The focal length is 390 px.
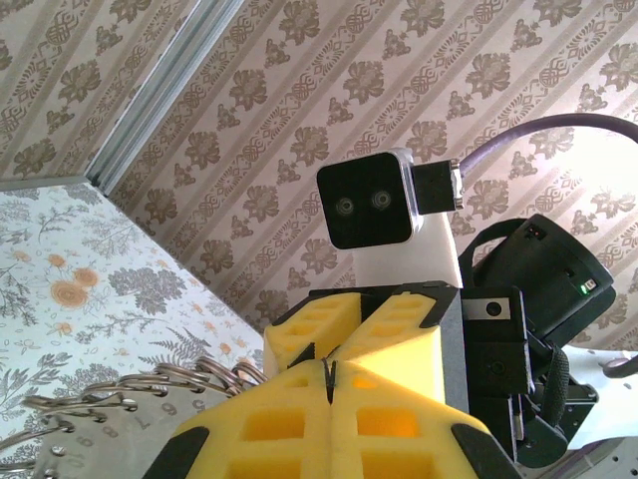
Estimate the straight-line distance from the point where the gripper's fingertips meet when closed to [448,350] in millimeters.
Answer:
45

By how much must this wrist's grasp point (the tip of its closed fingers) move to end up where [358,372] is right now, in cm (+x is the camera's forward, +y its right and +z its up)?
(-1.1, 0.6, 0.6)

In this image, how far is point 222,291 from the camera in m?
0.750

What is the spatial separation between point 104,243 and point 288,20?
0.453 metres

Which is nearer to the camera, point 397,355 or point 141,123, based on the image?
point 397,355

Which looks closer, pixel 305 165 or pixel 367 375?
pixel 367 375

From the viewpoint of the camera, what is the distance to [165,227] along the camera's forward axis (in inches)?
29.07

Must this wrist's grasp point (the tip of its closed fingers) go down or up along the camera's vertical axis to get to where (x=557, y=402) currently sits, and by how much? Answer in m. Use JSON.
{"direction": "down", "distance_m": 0.062}

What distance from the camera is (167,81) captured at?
65.4 centimetres

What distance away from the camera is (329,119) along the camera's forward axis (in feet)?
2.141

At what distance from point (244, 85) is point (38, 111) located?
30.1cm

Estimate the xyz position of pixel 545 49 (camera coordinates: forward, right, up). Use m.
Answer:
(0.587, 0.341, 0.291)

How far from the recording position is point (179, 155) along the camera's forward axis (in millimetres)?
703

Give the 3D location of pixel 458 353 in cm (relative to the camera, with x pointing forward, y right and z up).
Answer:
(12.9, 4.5, -3.8)

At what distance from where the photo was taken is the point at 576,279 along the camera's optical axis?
20.7cm

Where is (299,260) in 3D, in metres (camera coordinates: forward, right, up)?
(0.713, -0.042, -0.038)

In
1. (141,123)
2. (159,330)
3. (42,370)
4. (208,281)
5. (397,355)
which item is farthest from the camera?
(208,281)

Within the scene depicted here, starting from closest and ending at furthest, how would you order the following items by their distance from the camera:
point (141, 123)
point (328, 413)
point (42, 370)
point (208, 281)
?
1. point (328, 413)
2. point (42, 370)
3. point (141, 123)
4. point (208, 281)

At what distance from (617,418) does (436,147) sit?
461 mm

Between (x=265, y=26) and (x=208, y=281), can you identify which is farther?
(x=208, y=281)

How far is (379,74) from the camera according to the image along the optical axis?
62.7 centimetres

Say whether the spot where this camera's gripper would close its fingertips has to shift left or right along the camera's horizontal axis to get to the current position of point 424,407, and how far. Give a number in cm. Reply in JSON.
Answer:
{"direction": "right", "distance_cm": 1.6}

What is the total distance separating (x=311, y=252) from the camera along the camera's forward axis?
2.319ft

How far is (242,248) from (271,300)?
0.369 feet

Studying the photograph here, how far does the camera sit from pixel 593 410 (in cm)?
26.2

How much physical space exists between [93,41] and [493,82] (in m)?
0.578

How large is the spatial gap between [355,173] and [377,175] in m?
0.010
